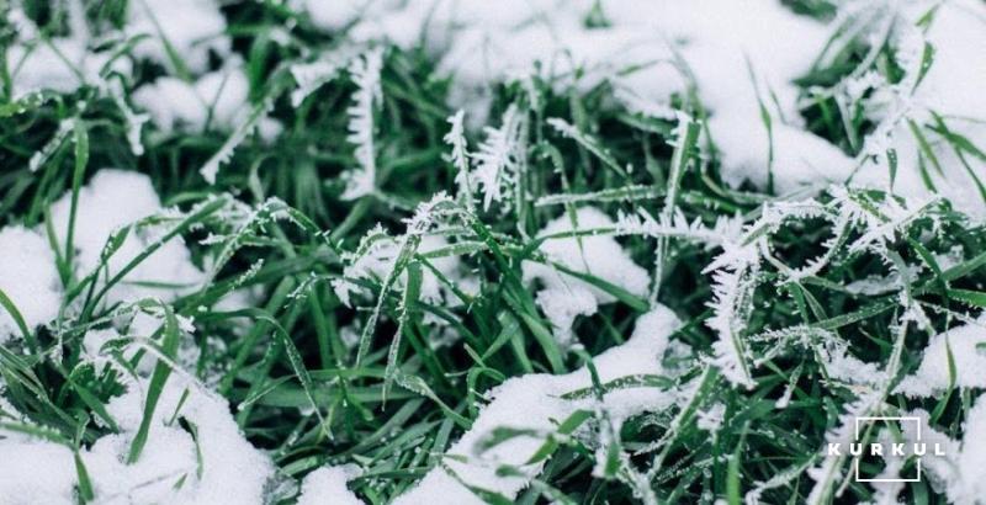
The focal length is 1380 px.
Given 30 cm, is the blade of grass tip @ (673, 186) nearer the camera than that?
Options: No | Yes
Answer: No
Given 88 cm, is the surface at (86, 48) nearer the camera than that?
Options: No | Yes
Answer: Yes
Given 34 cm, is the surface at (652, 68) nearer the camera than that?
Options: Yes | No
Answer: No
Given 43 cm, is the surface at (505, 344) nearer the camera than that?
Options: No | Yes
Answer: No
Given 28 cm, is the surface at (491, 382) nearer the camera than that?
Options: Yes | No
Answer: No
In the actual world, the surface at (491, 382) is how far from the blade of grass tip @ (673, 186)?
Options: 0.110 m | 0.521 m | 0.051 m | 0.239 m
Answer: 0.110 m
